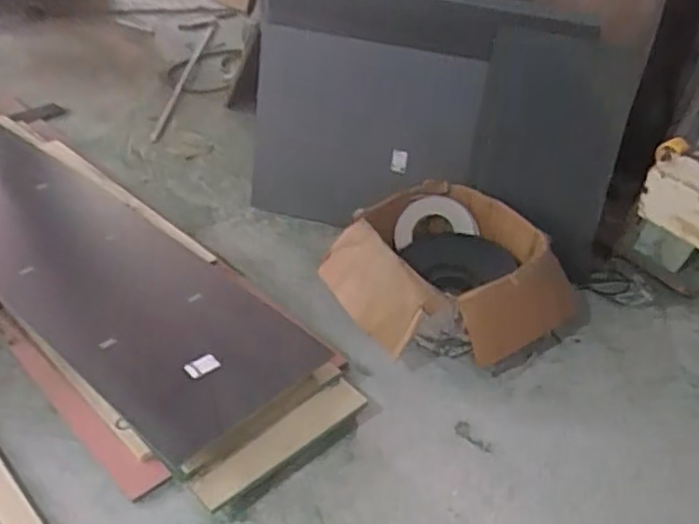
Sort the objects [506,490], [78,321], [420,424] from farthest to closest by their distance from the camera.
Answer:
[78,321] → [420,424] → [506,490]

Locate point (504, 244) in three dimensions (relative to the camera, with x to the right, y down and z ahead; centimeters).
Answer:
(45.7, -5.1, 184.0)

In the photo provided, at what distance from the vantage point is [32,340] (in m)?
1.707

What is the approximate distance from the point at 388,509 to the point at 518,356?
1.773 ft

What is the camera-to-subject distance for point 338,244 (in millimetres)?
1773

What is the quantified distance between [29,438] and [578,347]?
1.313 m

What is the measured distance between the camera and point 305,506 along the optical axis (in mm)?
1325

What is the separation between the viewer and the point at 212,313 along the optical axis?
1.614 m

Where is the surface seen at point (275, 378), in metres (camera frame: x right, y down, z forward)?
(-0.156, 0.260, 1.466)

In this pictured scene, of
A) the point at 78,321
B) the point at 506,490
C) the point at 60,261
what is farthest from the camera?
the point at 60,261

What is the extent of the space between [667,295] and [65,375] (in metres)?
1.637

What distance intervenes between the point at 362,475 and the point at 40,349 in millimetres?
845

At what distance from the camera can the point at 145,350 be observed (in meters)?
1.560

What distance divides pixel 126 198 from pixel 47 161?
0.396 m

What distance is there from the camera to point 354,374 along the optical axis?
159.2 centimetres

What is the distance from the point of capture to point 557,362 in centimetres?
164.5

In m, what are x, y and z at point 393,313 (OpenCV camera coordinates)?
(0.114, 0.129, 1.586)

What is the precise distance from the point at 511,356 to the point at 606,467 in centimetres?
35.9

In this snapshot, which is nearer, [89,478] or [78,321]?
[89,478]

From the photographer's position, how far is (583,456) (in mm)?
1384

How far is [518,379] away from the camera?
159.5 cm

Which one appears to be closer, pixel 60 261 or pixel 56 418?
pixel 56 418

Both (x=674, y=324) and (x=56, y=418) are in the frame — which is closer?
(x=56, y=418)
